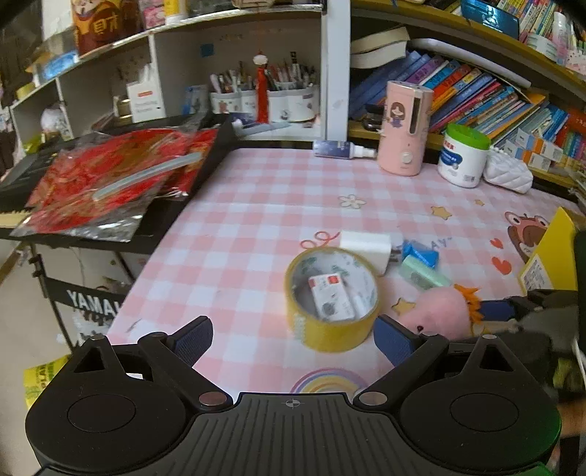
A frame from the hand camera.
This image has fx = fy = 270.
Q1. Is it the case that the spot at pixel (139, 295) is closer to the camera than the spot at pixel (106, 431)? Return JSON.
A1. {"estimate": false}

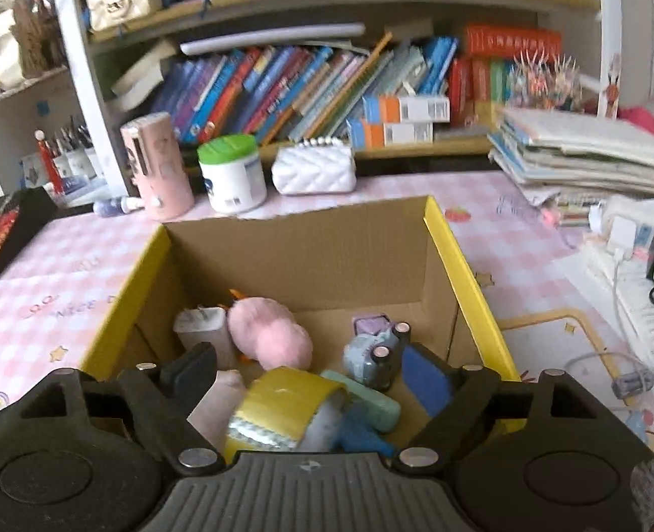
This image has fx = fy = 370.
Q2. Is it the case that the spot at pixel (268, 113) is closer to the camera than the spot at pixel (363, 351)? Return JSON.
A2. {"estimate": false}

